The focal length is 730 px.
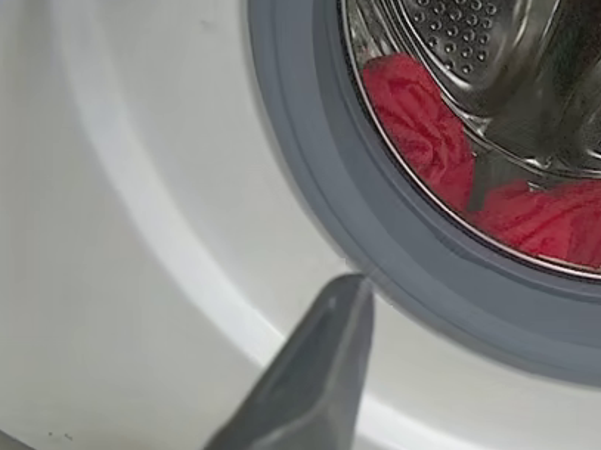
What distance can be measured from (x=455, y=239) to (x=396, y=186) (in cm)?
4.7

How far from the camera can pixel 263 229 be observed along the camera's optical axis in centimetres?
40.1

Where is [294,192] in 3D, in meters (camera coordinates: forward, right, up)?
(0.382, -0.002, 0.016)

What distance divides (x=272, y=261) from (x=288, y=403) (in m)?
0.321

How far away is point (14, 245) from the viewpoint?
1.470 ft

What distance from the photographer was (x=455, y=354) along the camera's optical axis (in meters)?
0.397

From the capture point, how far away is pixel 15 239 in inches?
17.50

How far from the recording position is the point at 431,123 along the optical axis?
0.483 m

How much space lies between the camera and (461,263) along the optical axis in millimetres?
405

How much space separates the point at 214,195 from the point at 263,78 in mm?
77

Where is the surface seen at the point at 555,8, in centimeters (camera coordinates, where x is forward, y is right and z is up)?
(63.6, 22.5, 20.0)

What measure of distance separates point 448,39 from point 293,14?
419 millimetres

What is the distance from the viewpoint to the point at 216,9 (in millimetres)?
343

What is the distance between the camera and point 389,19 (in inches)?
28.62

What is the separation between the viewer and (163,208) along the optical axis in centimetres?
40.9

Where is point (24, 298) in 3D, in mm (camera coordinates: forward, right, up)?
(470, -149, -42)

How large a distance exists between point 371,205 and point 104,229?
0.136m

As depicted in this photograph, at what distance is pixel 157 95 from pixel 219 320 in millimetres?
122
